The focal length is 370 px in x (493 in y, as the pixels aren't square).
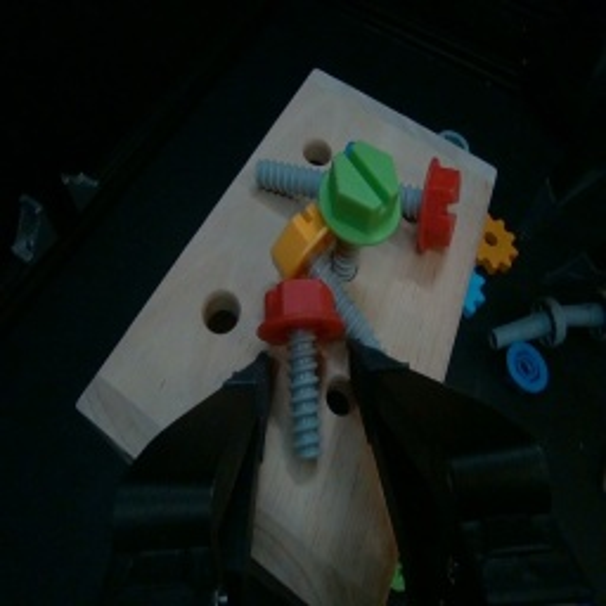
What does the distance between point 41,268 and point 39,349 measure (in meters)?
0.046

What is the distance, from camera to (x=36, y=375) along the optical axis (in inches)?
9.55

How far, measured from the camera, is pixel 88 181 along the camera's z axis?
0.284 m

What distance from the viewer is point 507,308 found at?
29.3 centimetres

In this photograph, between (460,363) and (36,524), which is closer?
(36,524)

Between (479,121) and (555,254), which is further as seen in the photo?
(479,121)

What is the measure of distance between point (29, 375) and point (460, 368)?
0.296 meters

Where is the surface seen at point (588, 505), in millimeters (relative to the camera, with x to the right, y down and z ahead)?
(185, 98, 239)

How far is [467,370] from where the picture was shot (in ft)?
0.881

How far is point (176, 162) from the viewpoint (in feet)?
1.066

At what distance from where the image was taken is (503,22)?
426 mm

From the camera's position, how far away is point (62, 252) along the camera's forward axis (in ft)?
0.902

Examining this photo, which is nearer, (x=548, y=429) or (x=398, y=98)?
(x=548, y=429)

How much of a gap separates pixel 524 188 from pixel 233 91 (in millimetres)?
292

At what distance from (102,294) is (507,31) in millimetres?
480

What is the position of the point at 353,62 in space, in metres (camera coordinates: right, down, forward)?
(0.054, -0.200, 0.405)

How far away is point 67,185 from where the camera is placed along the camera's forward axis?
0.275 metres
